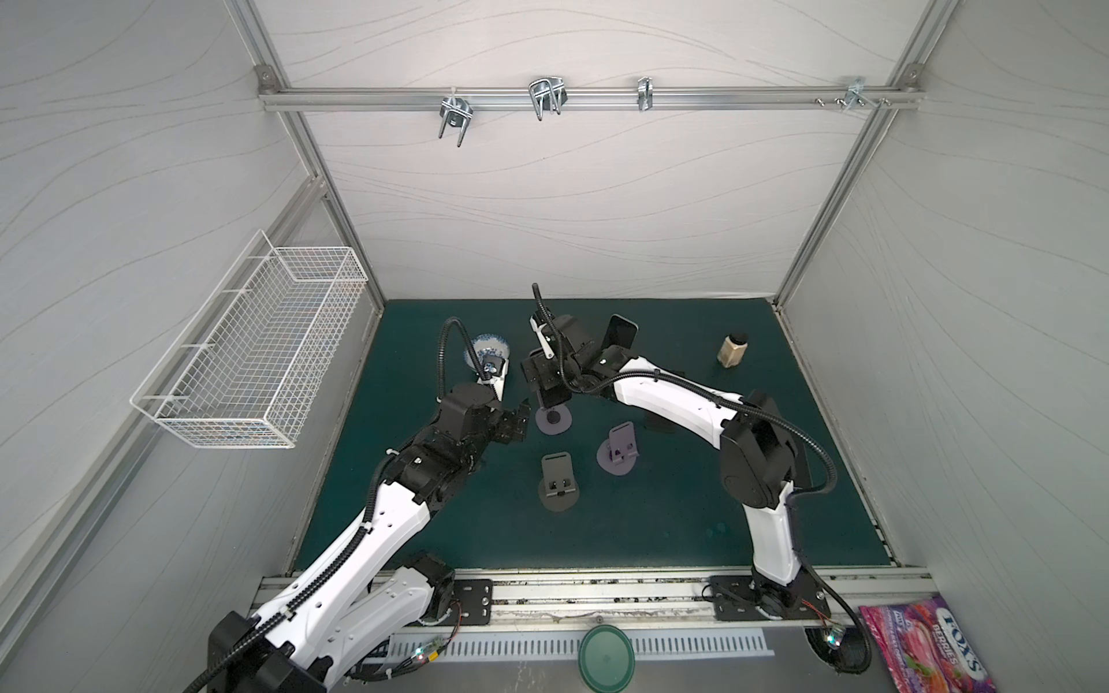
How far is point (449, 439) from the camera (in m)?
0.569
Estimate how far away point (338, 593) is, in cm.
42.9
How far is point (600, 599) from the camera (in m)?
0.768
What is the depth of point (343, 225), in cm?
103.8
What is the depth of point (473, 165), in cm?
94.5
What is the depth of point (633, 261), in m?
1.173
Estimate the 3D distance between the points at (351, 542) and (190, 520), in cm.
37.7
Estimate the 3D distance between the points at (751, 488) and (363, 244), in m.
1.054
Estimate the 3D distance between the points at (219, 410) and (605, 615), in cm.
71.4
